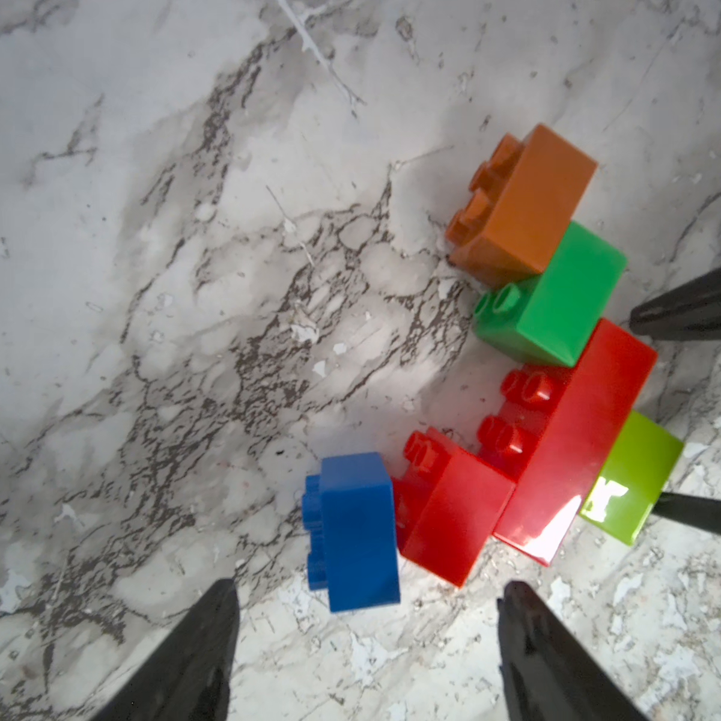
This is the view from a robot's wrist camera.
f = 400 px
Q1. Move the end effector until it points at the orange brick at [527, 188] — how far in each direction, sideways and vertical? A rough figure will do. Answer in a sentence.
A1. Centering the claw on the orange brick at [527, 188] means moving it 42 mm to the right and 79 mm up.

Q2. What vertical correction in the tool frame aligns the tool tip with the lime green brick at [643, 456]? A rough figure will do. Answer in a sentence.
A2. The up/down offset of the lime green brick at [643, 456] from the tool axis, in the gripper's frame, is 11 mm up.

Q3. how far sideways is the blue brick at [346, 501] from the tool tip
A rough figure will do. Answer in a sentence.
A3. Seen from the wrist camera, the blue brick at [346, 501] is offset from the fingertips by 5 mm to the left.

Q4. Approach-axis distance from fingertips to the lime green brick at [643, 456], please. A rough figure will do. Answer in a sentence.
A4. In the pointing direction, the distance still to close between the jaws and the lime green brick at [643, 456] is 34 mm.

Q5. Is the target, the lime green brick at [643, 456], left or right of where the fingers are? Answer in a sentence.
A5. To reach the lime green brick at [643, 456], the hand has to go right.

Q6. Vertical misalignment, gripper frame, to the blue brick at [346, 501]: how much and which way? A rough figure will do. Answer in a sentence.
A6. The up/down move of the end effector in its own frame that lines it up with the blue brick at [346, 501] is 13 mm up.

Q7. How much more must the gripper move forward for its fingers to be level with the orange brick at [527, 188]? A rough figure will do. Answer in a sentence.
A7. Along where the gripper points, the separation between its tips and the orange brick at [527, 188] is 52 mm.

